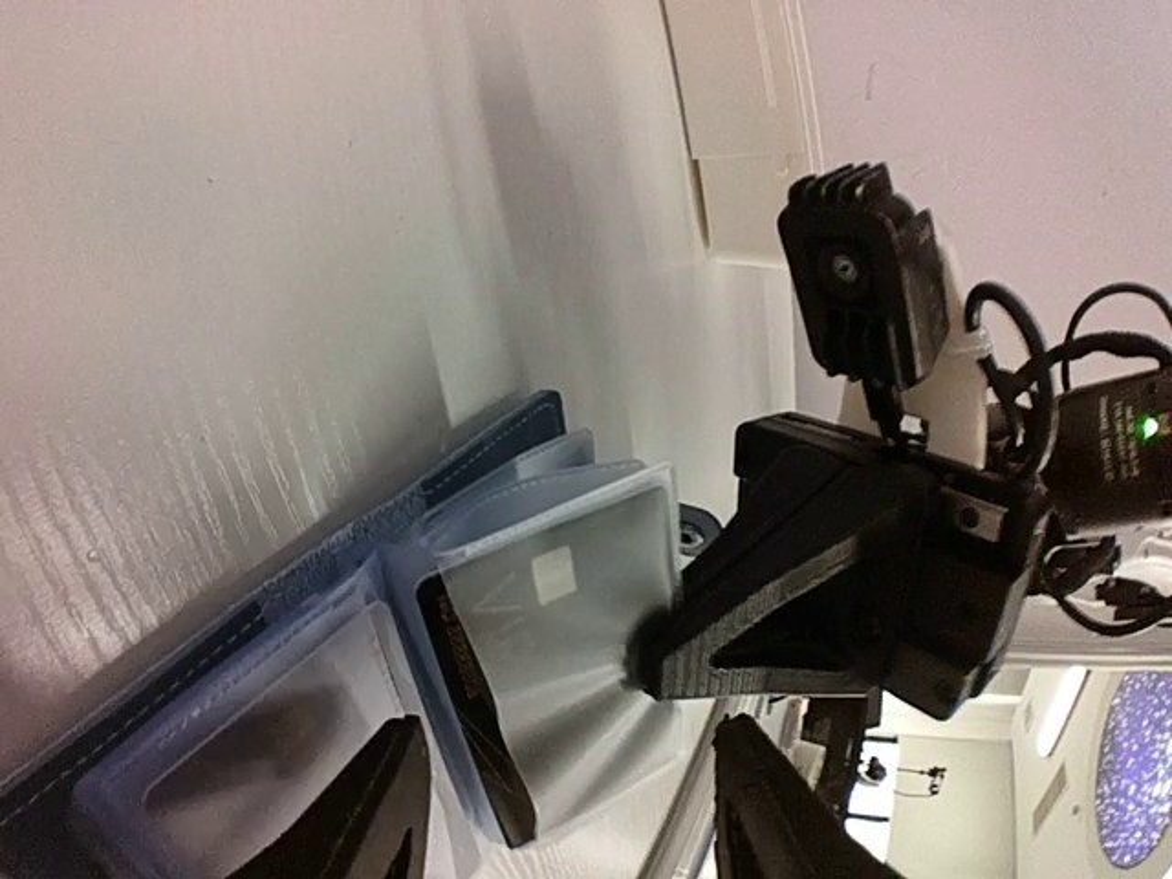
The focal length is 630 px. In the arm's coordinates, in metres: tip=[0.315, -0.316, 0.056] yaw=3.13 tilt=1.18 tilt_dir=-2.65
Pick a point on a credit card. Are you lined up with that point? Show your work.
Credit card: pixel (480, 733)
Spot straight below the gripper: (355, 693)
Gap right in the image ≈ 0.009 m
Gap up in the image ≈ -0.006 m
Image right, in the arm's axes = (cos(yaw), sin(yaw)) = (cos(3.13), sin(3.13)) = (-1.000, 0.012)
Image up, in the arm's axes = (-sin(yaw), cos(yaw)) = (-0.012, -1.000)
Move = gap right * image right + gap up * image up = 0.009 * (-1.000, 0.012) + (-0.006) * (-0.012, -1.000) = (-0.009, 0.006) m
Goal = tip + move = (0.315, -0.316) + (-0.009, 0.006) = (0.306, -0.310) m
Distance to move = sqrt((-0.009)^2 + 0.006^2) = 0.011 m
Lined up (within 0.02 m)? 0.011 < 0.02, so yes
